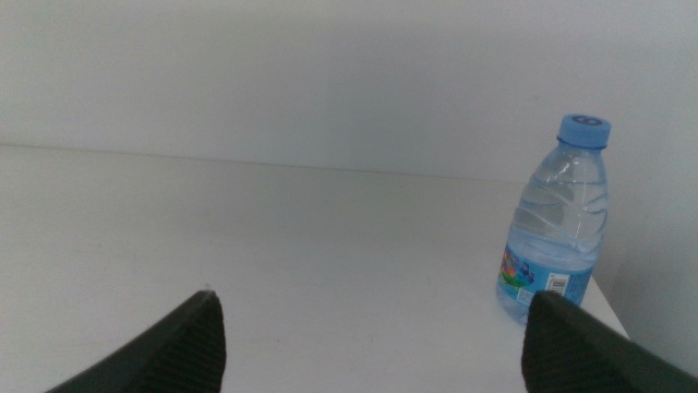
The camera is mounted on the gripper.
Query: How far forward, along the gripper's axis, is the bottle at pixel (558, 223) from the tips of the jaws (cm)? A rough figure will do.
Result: 23 centimetres
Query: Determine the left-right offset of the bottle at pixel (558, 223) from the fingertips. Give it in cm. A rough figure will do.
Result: 14 centimetres right
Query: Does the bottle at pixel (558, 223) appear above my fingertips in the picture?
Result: yes
